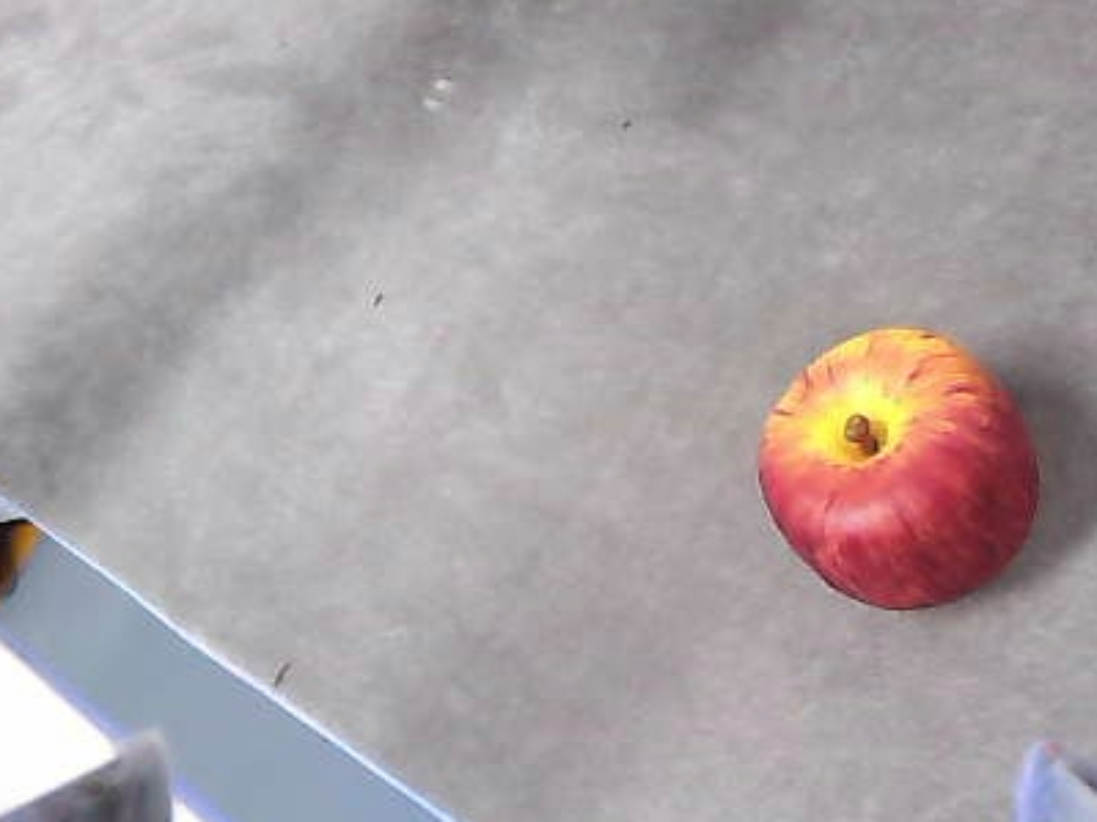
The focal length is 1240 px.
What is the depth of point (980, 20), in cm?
43.0
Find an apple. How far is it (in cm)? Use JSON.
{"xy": [897, 454], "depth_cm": 31.2}
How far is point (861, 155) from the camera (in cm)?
43.0
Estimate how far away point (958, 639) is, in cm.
35.3
